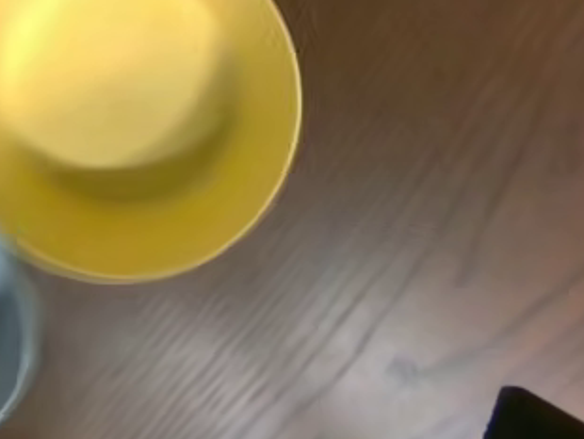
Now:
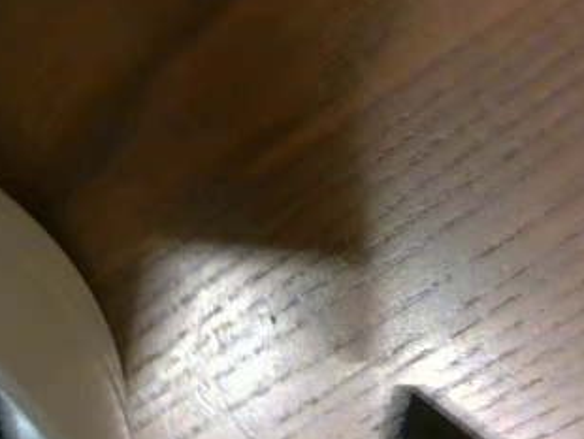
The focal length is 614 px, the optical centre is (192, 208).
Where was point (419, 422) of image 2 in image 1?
on the gripper
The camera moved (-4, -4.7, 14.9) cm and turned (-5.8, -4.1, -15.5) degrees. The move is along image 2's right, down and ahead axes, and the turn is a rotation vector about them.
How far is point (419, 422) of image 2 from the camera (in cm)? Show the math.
In image 1: it moves with the camera, so can't triangulate
Estimated depth ≈ 8.1 cm
